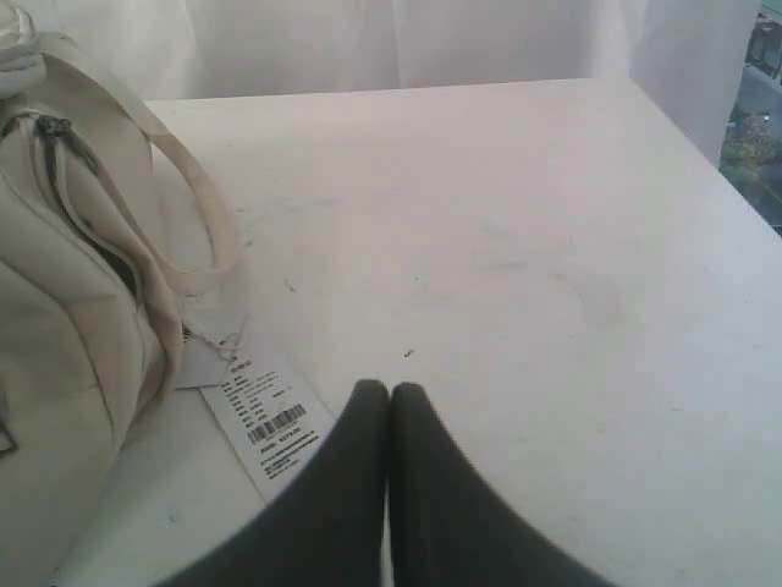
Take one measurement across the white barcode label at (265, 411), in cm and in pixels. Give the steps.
True span ~ 5.0 cm
Opposite edges: (231, 444), (301, 378)
Apparent span = sqrt((301 - 231)**2 + (444 - 378)**2) = 96 px
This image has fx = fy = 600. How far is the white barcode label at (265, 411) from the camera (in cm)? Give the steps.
Distance = focal length * true span / apparent span = 600 * 5.0 / 96 = 31.2 cm
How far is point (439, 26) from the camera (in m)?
0.715
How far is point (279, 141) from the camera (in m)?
0.608
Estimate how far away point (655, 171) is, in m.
0.496
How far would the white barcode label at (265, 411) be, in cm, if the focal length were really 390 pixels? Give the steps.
Distance = focal length * true span / apparent span = 390 * 5.0 / 96 = 20.3 cm
